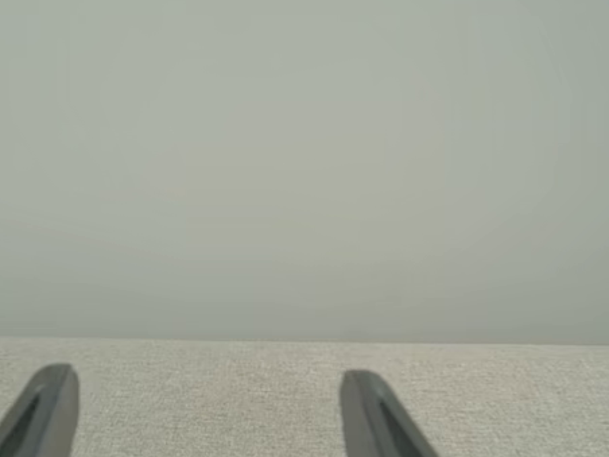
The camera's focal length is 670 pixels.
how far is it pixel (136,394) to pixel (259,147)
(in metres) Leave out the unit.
0.299

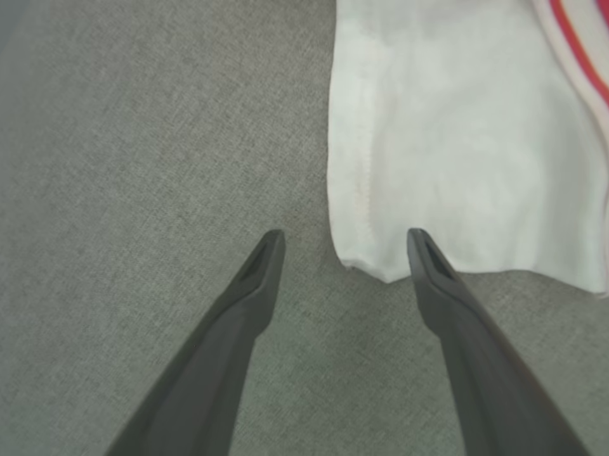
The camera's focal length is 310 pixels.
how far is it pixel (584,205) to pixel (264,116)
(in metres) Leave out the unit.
0.129

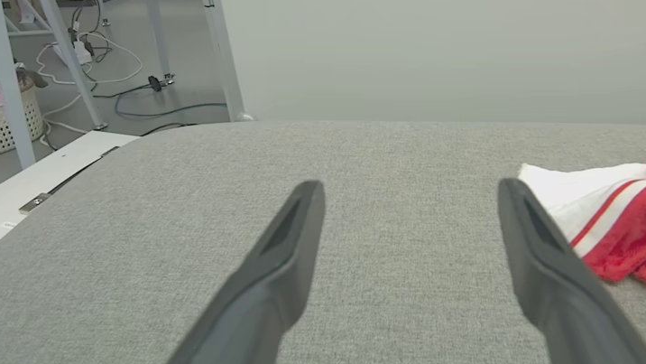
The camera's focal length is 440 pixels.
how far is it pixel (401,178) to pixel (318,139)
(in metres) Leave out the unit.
0.114

